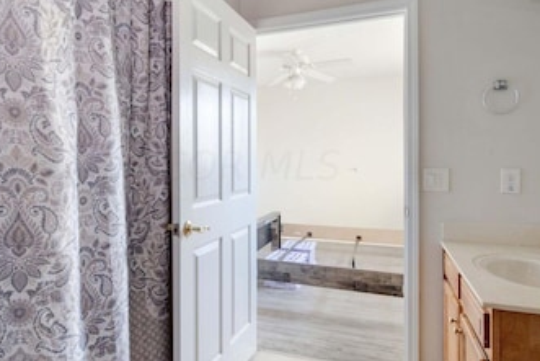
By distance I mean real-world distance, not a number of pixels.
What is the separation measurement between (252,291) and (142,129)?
127 cm

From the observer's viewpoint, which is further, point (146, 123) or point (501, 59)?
point (501, 59)

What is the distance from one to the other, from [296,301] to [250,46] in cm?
214

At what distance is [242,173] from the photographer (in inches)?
81.5

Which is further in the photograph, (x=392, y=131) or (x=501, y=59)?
(x=392, y=131)

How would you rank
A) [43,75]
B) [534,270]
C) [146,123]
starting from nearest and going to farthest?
[43,75] < [146,123] < [534,270]

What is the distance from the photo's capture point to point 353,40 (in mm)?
3382

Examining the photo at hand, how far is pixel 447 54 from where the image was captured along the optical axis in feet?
6.56

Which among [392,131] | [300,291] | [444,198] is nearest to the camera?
[444,198]

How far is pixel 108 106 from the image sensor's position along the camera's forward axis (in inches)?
47.6

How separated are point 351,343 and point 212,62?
6.52 ft

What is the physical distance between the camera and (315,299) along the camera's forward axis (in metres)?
3.26

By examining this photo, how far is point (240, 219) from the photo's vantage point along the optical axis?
2040 mm

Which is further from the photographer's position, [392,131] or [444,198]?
[392,131]

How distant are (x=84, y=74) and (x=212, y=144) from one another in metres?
0.68

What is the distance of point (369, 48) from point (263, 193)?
271 centimetres

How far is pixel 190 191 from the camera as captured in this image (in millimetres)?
1508

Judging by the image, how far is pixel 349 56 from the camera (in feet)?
12.8

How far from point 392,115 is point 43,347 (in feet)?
15.6

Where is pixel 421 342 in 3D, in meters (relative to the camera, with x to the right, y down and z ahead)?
(0.79, 0.86, 2.13)

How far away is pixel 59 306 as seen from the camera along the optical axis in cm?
103

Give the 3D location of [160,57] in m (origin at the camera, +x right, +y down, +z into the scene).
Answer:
(-0.48, -0.53, 1.50)

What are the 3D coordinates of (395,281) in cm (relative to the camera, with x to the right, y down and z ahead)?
(105, 86, 336)
